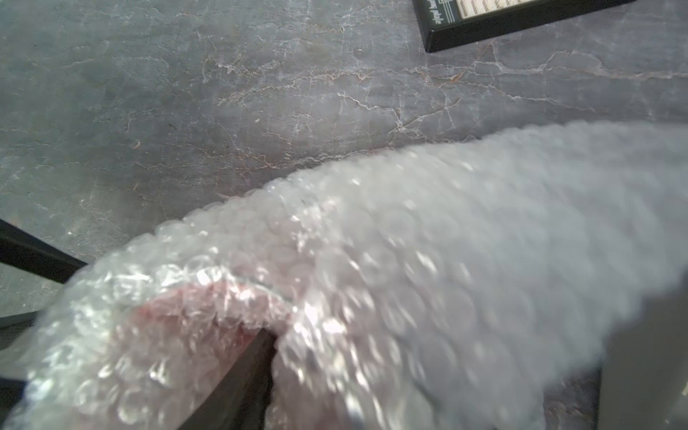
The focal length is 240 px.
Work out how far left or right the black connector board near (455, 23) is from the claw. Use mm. Right: 82 mm
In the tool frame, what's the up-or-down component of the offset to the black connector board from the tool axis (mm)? Up: 122 mm
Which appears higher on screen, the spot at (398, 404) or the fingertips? The fingertips
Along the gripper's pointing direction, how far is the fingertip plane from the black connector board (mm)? 146 mm
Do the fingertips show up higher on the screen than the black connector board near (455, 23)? No
